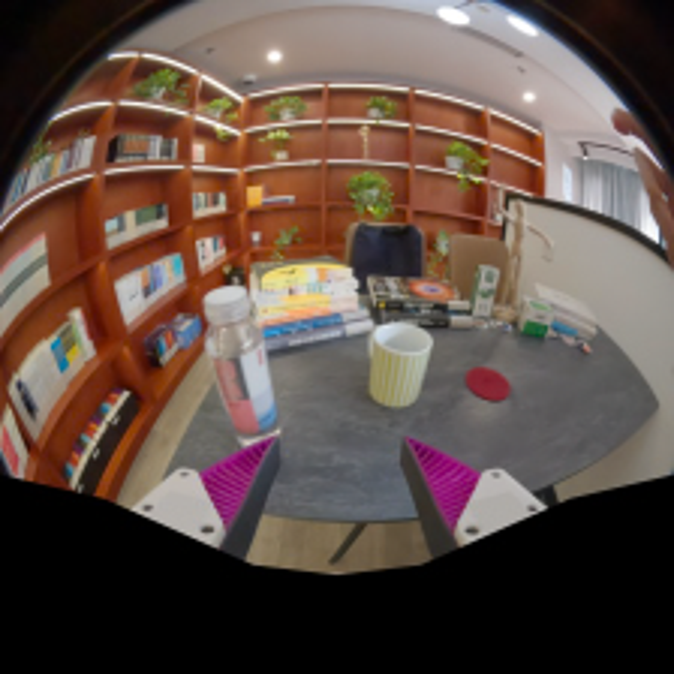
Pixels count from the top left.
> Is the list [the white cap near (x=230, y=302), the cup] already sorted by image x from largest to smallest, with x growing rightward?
no
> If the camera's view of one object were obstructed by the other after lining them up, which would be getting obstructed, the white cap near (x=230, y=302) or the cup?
the cup
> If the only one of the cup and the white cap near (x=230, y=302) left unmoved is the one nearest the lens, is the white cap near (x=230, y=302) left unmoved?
yes
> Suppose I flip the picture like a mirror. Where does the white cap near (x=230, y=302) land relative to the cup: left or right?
right
